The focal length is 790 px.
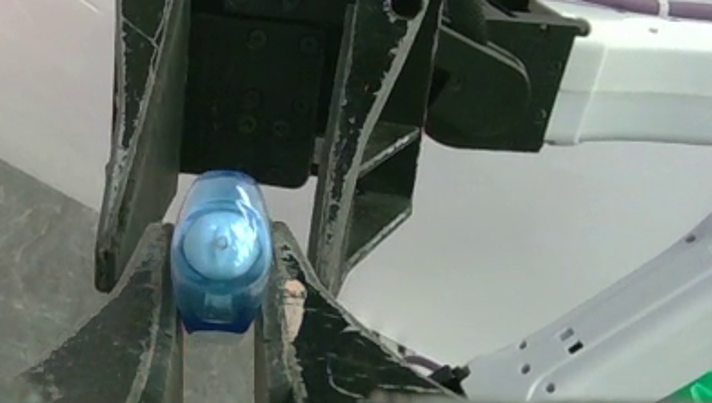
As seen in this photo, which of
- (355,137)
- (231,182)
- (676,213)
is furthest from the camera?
(676,213)

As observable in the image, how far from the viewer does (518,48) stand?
317mm

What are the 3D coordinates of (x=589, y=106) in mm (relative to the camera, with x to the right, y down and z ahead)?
(96, -41, 344)

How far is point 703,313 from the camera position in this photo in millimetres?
434

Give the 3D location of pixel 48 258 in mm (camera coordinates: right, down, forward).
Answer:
(-253, 48, 620)

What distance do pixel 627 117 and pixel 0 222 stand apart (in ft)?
1.63

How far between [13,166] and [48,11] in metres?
0.15

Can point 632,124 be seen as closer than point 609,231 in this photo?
Yes

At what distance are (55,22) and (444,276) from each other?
17.60 inches

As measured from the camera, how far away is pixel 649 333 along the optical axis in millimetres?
442

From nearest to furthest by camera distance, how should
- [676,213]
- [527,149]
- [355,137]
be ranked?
[355,137] → [527,149] → [676,213]

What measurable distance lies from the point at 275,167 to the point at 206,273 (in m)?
0.13

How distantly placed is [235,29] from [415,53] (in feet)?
0.17

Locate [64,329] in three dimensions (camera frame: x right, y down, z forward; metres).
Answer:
(-0.216, 0.095, 0.564)

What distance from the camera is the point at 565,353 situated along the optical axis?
0.46 m

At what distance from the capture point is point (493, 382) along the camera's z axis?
48.0cm

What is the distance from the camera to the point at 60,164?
0.75 meters

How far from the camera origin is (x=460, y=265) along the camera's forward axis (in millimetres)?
789

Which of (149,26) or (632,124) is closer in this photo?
(149,26)

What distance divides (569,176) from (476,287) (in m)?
0.14

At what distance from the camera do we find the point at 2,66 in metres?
0.71

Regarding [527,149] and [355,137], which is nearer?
[355,137]

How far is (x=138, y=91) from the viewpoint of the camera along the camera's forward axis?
0.18 meters
